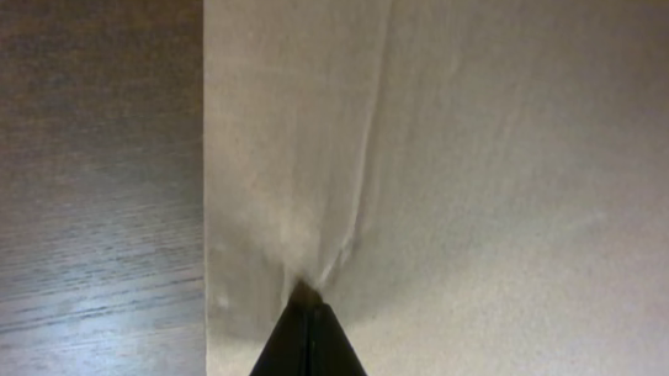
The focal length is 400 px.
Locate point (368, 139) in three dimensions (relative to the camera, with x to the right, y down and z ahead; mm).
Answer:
(15, -21, 180)

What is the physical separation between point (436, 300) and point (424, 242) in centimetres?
3.7

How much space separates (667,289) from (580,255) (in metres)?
0.064

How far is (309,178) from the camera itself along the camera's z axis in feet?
0.603

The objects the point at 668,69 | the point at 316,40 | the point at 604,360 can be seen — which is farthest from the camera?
the point at 604,360

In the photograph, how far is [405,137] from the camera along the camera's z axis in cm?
18.1

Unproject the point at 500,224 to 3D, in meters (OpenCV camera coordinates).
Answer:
(0.083, 0.018, 0.205)

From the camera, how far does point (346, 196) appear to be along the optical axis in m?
0.189

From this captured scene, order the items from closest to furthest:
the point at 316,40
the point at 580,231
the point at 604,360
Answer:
the point at 316,40
the point at 580,231
the point at 604,360

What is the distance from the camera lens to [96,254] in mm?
193

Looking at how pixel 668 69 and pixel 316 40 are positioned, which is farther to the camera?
pixel 668 69

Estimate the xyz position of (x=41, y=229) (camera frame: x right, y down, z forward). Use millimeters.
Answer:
(-141, 20, 184)

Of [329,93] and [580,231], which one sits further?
[580,231]

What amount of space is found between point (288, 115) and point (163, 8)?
0.214 feet

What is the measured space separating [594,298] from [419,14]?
187mm

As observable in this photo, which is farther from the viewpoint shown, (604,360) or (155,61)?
(604,360)

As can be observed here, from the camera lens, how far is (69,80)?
6.28 inches

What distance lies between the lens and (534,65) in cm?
17.5

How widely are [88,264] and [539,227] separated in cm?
22.9

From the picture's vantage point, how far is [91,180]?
178mm

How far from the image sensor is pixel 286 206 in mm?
188

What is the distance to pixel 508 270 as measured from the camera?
0.710ft

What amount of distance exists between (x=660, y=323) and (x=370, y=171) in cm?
20.7
